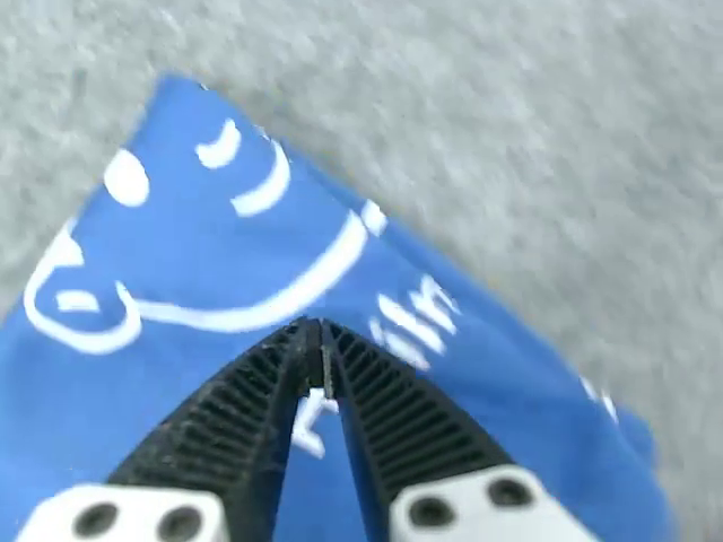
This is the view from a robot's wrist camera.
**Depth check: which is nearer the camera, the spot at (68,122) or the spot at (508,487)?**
the spot at (508,487)

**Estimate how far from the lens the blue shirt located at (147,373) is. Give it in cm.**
14.5 centimetres

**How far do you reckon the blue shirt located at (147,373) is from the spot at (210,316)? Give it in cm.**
2.4 centimetres

